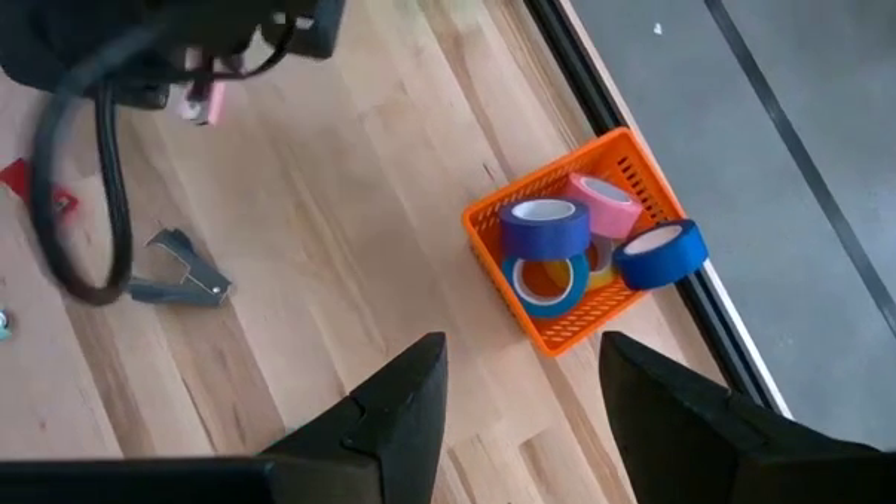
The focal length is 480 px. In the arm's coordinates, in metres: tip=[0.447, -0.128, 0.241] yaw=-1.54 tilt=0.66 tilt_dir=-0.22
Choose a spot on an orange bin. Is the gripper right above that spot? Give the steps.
Orange bin: pixel (572, 259)
Where the gripper would land: (433, 387)
Offset right in the picture ≈ 0.087 m
Offset up in the picture ≈ 0.082 m
Picture right, in the arm's axes = (cos(yaw), sin(yaw)) = (cos(-1.54), sin(-1.54)) = (0.031, -1.000)
Picture up, in the arm's axes = (-sin(yaw), cos(yaw)) = (1.000, 0.031)
Move = offset right × picture right + offset up × picture up = 0.087 × (0.031, -1.000) + 0.082 × (1.000, 0.031) = (0.085, -0.084) m
Goal = tip + move = (0.447, -0.128) + (0.085, -0.084) = (0.532, -0.212) m
Distance to move = √(0.085² + (-0.084)²) = 0.120 m
Lined up (within 0.02 m)? 0.120 ≥ 0.02, so no
